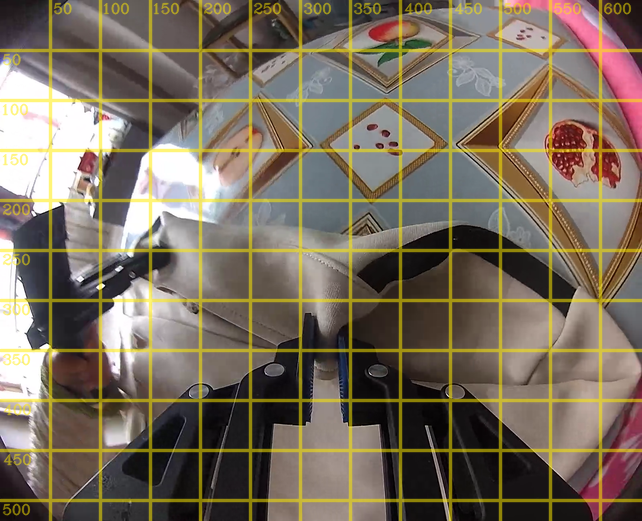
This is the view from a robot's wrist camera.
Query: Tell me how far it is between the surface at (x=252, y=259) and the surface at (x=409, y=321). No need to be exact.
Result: 10 centimetres
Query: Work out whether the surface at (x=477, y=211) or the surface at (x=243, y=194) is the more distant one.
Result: the surface at (x=243, y=194)
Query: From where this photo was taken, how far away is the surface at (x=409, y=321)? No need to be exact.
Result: 12 centimetres
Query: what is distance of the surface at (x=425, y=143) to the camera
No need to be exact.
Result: 14 centimetres
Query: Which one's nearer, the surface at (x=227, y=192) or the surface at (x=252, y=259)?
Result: the surface at (x=252, y=259)
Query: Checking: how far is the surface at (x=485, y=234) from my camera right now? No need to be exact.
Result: 10 centimetres
